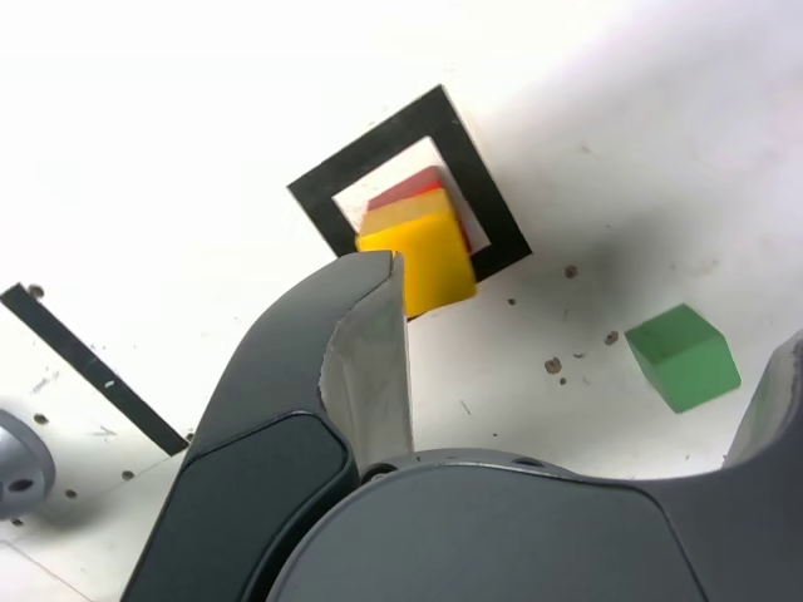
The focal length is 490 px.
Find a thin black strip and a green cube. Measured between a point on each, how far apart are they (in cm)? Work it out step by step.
Thin black strip: at (92, 366), depth ≈ 31.7 cm
Green cube: at (681, 356), depth ≈ 26.8 cm
Offset across the image ≈ 35.6 cm
Depth offset = 31.7 - 26.8 = 4.9 cm
Distance = √(offset across the image² + depth offset²) = √(35.6² + 4.9²) = 35.9 cm
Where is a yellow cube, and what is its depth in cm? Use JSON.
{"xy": [424, 253], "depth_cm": 19.8}
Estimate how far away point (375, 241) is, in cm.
19.6
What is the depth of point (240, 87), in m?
0.246
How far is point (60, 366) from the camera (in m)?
0.317
